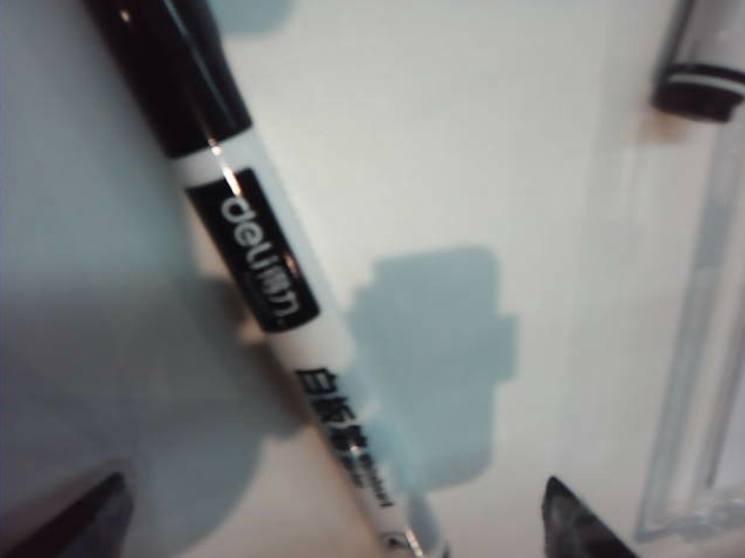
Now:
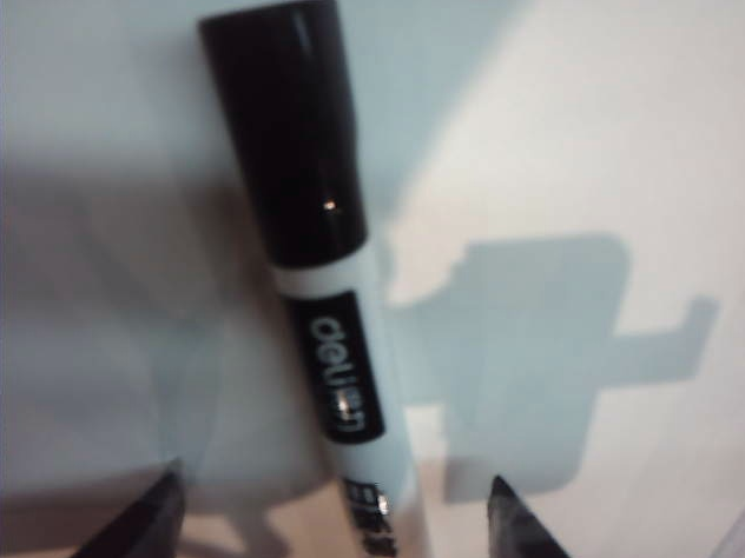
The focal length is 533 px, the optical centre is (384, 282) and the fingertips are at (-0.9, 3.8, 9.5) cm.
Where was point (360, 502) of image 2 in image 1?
[317, 391]
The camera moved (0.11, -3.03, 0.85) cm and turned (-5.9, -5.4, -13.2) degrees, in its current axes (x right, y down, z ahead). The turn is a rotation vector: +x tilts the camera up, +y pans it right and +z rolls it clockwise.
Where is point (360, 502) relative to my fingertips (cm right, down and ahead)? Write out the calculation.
Match in image 1: (317, 391)
Lens distortion: small
With the camera's turn undone = (317, 391) rotated by (5.9, 5.4, 13.2) degrees = (351, 323)
Disparity in y = 323 - 502 = -179 px
Pixels from centre = 323 - 282 = 41 px
Depth = (focal length * move down - pixels from centre * move ahead) / disparity = (533 * (-3.03) - 41 * 0.85) / (-179) = (-1614.99 - 34.85) / (-179) = -1649.84 / (-179) = 9.2 cm
Right of the camera = (x - centre x) * depth / focal length = (360 - 384) * 9.2 / 533 = -0.4 cm
Down from the camera = (y - centre y) * depth / focal length = (502 - 282) * 9.2 / 533 = 3.8 cm
Offset = (right, down, depth) - fingertips = (-0.4, 3.8, 9.2) - (-0.9, 3.8, 9.5) = (0.5, 0.0, -0.3) cm
Between the fingers? yes
